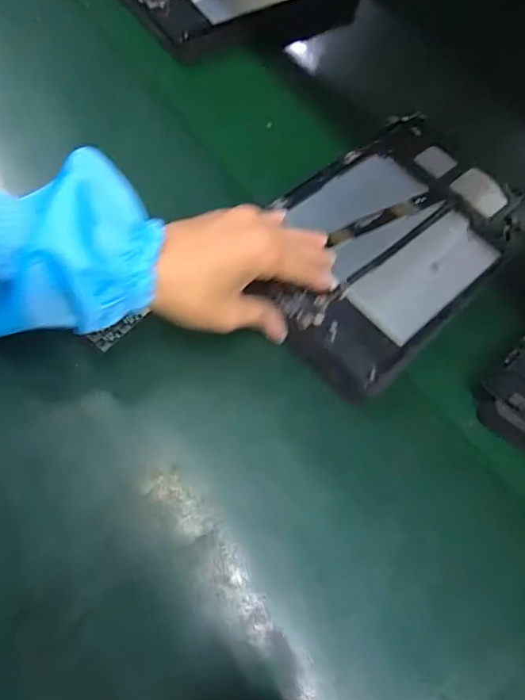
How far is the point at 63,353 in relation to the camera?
325 millimetres

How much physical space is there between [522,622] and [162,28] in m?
0.555

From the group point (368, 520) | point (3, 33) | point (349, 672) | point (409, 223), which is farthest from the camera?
point (3, 33)

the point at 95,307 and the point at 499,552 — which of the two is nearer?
the point at 95,307

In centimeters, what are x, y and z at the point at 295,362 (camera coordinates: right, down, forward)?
(1.9, 0.8, 34.2)

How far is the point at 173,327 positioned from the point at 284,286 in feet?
0.277

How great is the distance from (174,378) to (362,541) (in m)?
0.159

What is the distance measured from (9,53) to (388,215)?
32.87 inches

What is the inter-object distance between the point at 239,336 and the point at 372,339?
9.0 cm

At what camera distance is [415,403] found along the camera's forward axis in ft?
1.165

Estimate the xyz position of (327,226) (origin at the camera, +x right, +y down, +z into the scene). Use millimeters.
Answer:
(45, -94, 376)

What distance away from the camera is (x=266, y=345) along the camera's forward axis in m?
0.343

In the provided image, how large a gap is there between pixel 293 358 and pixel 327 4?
0.402m

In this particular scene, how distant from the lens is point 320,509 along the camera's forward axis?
0.318 meters

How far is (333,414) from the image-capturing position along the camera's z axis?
340 millimetres

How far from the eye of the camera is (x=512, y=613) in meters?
0.310

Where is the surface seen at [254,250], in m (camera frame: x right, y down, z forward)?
(-0.008, -0.058, 0.281)

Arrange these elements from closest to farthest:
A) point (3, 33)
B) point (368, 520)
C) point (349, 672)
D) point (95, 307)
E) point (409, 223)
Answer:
1. point (95, 307)
2. point (349, 672)
3. point (368, 520)
4. point (409, 223)
5. point (3, 33)

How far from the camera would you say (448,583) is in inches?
12.25

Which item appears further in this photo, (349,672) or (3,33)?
(3,33)

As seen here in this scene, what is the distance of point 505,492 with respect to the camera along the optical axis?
34.7 centimetres

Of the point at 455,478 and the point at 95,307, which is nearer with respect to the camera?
the point at 95,307

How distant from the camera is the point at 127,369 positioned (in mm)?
333
